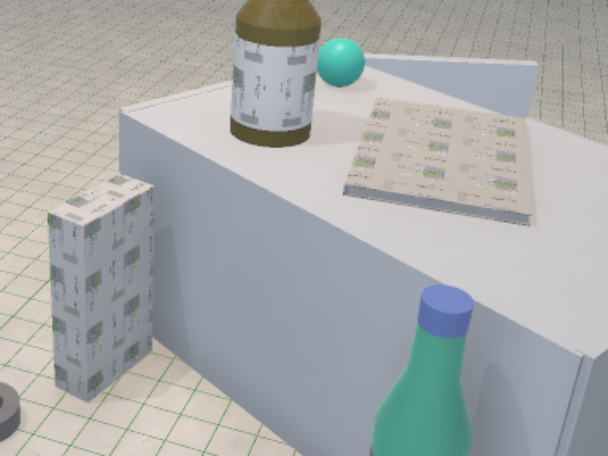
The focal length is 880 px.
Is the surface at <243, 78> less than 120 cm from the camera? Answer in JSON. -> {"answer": true}
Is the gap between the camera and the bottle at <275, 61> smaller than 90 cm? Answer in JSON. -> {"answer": true}
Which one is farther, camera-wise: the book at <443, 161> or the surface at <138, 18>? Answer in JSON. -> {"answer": "surface at <138, 18>"}
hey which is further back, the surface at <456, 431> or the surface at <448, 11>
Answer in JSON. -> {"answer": "surface at <448, 11>"}
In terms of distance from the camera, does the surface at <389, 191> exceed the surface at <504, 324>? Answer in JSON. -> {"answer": true}
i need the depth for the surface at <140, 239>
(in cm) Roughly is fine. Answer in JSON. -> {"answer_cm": 75}
